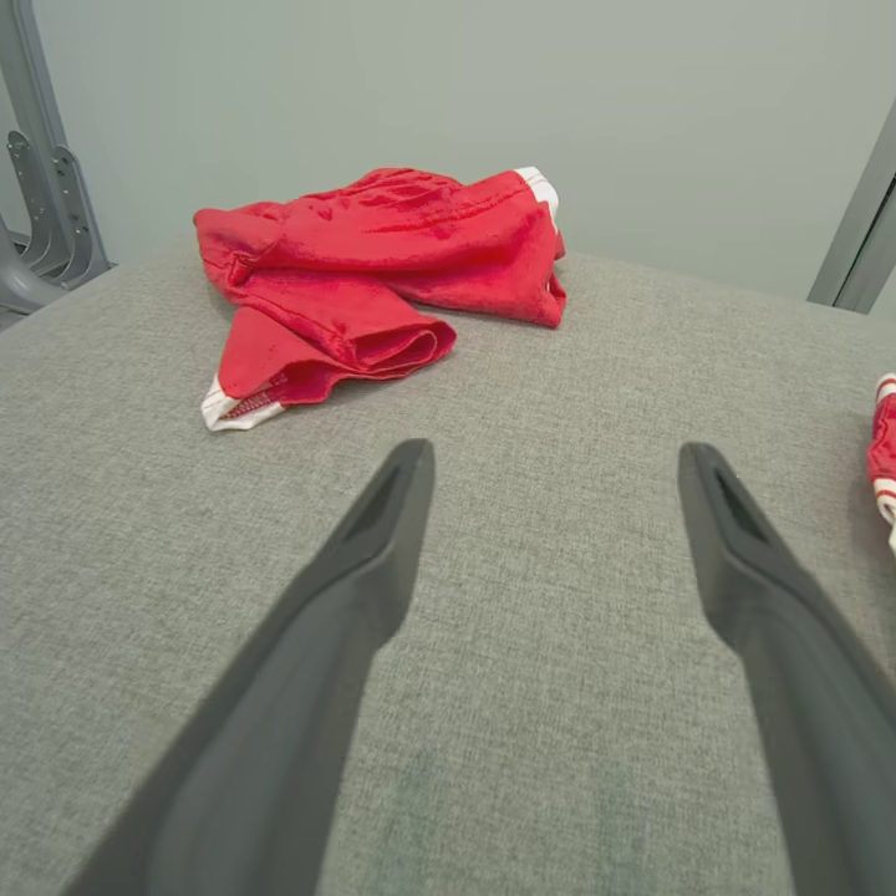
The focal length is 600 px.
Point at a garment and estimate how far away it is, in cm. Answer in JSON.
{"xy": [319, 259], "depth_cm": 28.4}
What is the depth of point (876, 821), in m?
0.053
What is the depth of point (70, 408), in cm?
23.7
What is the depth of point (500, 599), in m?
0.190
